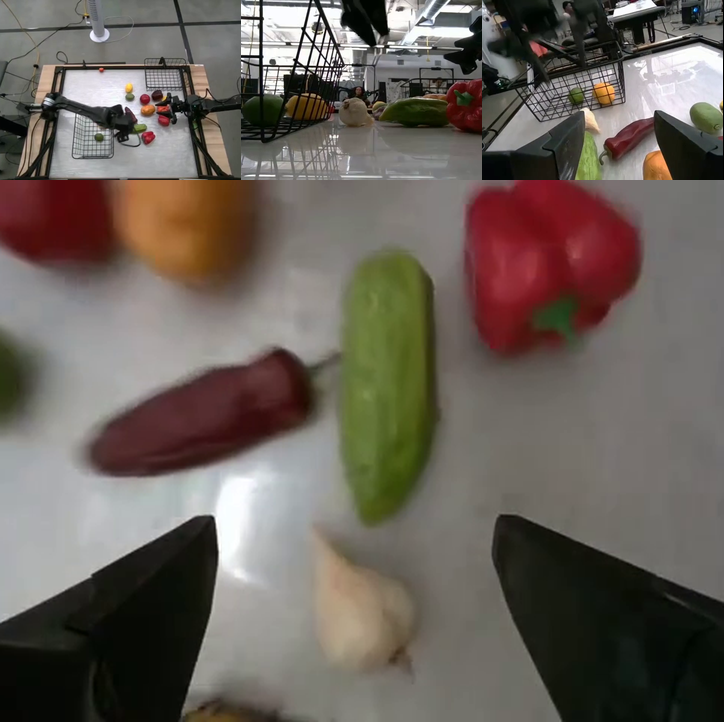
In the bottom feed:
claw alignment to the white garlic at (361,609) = 0.01 m right, then 0.08 m down
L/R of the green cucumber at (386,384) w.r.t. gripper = right
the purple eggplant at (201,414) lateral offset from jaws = 0.06 m left
